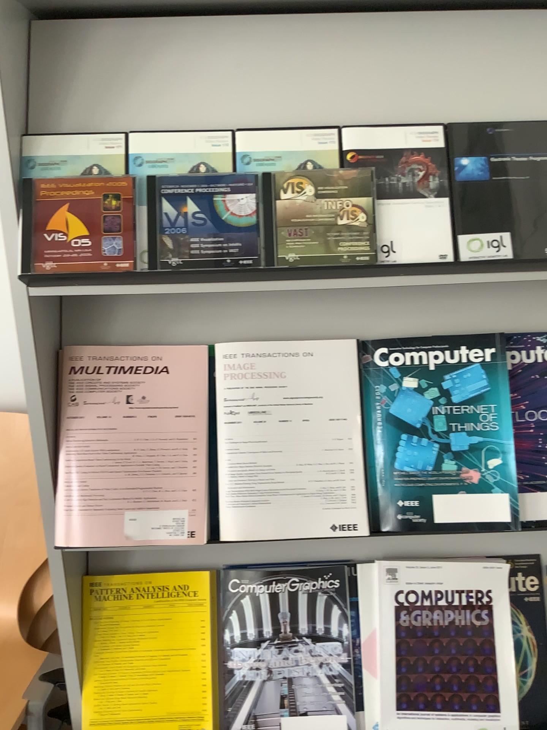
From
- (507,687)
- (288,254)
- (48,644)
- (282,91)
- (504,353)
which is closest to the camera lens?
(288,254)

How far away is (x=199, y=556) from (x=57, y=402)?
0.35 m

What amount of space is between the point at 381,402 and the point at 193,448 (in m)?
0.28

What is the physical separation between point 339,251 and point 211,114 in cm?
25

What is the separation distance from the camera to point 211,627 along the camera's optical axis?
96cm

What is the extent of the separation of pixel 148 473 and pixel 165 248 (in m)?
0.31

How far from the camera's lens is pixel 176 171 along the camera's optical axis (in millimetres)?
772

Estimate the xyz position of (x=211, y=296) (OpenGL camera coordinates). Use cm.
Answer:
(-9, 9, -91)

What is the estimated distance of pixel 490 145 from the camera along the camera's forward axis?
0.79 m

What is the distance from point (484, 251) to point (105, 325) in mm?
543

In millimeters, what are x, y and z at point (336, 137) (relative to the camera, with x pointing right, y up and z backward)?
(83, 286, -791)

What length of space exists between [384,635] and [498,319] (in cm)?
52

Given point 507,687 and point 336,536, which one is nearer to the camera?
point 336,536

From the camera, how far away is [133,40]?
818 millimetres

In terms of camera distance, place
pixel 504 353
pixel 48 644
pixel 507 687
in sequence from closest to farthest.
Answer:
1. pixel 504 353
2. pixel 507 687
3. pixel 48 644

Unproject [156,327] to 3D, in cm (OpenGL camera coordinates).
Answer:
(-17, 4, -90)

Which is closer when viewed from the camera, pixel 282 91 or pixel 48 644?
pixel 282 91

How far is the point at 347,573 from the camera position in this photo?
972 mm

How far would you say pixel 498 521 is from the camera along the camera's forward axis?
0.83m

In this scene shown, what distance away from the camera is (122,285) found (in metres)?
0.77

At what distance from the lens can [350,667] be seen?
0.96m

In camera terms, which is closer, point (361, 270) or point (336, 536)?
point (361, 270)

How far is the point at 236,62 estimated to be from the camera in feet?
2.68
